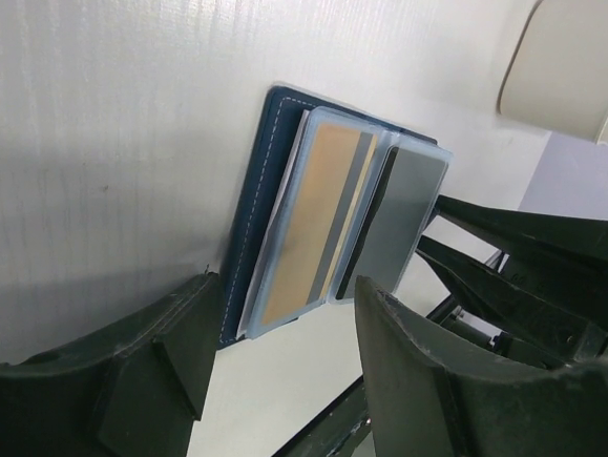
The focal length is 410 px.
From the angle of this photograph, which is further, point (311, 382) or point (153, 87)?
point (311, 382)

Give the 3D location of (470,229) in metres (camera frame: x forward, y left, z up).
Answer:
(0.264, -0.108, -0.001)

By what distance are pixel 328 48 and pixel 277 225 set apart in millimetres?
68

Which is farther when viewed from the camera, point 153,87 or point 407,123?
point 407,123

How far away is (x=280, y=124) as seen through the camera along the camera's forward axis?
14.2 centimetres

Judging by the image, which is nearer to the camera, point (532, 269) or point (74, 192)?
point (74, 192)

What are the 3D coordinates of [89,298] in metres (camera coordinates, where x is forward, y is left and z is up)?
(0.111, 0.060, -0.020)

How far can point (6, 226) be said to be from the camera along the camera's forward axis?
0.288ft

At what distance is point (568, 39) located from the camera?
0.991ft

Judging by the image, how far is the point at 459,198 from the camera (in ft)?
1.237

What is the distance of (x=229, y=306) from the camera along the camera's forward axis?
161mm

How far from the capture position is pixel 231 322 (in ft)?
0.551

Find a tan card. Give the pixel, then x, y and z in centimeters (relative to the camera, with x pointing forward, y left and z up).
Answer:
(319,215), at (17.8, -0.7, 0.6)

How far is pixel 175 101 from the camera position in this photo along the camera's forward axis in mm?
108

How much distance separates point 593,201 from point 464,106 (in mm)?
547

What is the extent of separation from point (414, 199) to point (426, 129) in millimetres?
48

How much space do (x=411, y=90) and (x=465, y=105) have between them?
95 mm

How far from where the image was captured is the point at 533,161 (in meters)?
0.632
